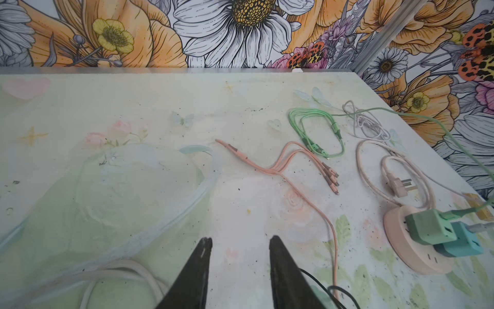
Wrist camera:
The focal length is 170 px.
the green cube range from camera (cm)	26.5
lateral move to align with the green cube (cm; count right as positive)	+29.4
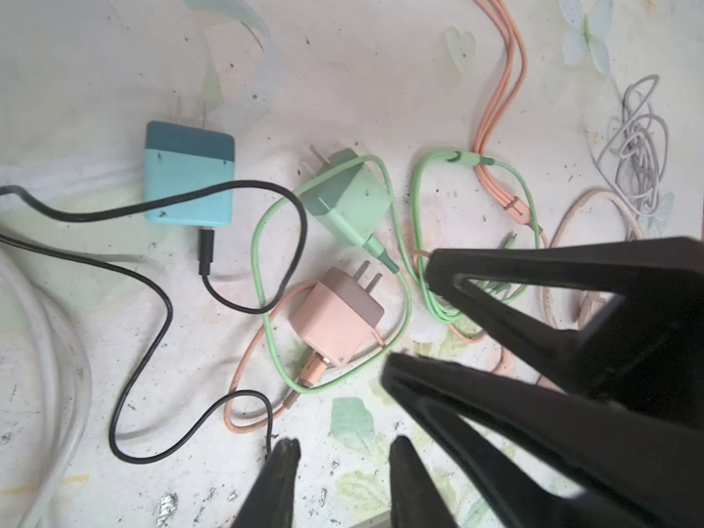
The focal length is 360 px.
the teal charger range from camera (cm)	17.3
lateral move to align with the teal charger (cm; positive means right)	-7.3
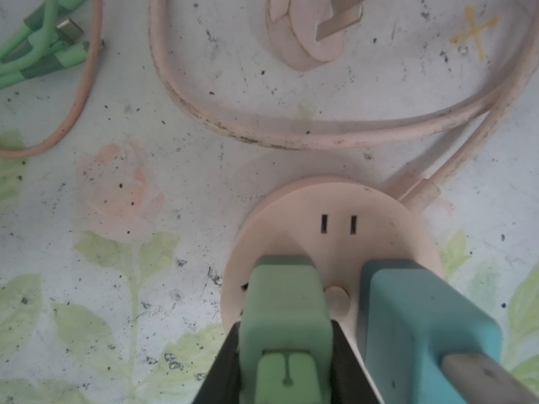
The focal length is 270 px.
the plug at pixel column 309, row 11 range from camera (cm)	10.7
lateral move to align with the plug at pixel column 309, row 11 (cm; count right as positive)	+1.1
